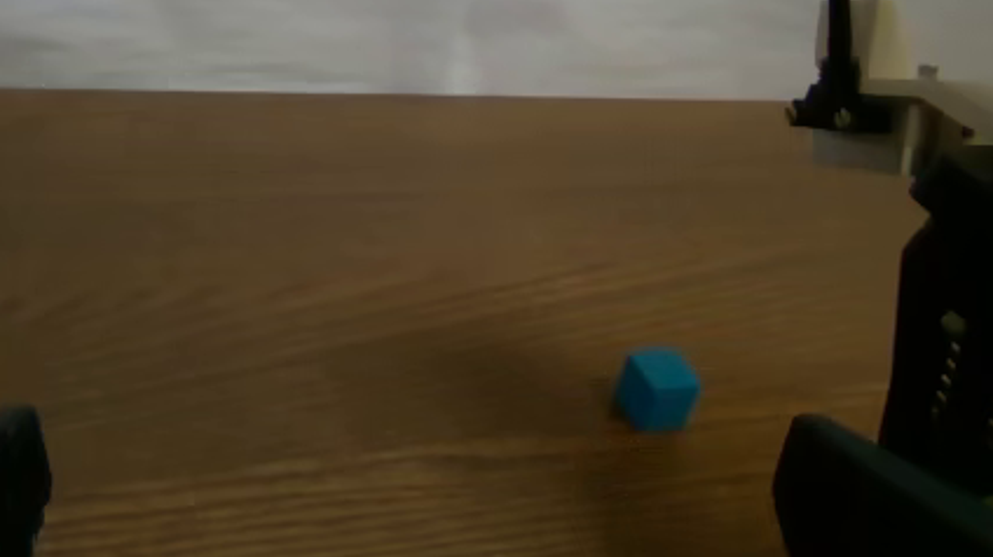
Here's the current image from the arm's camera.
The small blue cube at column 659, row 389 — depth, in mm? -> Approximately 348 millimeters
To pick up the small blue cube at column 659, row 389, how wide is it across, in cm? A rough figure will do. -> Approximately 4 centimeters
